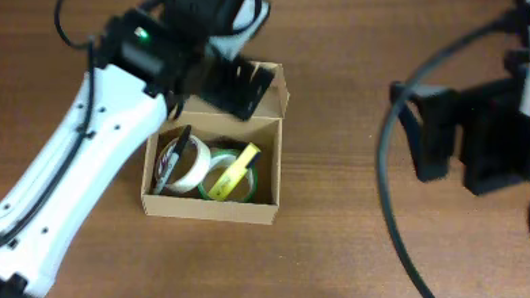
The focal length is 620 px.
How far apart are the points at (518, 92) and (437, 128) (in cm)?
5.0
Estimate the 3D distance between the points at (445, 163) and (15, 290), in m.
0.30
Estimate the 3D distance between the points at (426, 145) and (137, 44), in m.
0.23
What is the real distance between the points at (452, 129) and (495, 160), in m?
0.03
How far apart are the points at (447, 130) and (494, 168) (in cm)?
3.7
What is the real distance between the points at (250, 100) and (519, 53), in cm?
28.5
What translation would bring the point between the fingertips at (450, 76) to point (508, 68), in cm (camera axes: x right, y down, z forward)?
4.8, -0.7, 0.6
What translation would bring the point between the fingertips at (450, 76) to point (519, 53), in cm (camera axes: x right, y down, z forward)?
4.8, -1.6, -1.0
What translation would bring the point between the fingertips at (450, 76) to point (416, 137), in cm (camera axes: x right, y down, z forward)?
-3.9, 4.7, -3.8
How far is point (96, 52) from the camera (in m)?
0.49
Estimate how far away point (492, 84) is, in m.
0.39
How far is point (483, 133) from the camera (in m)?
0.37
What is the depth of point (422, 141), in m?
0.40
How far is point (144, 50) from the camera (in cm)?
48.7
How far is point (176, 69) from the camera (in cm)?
48.2
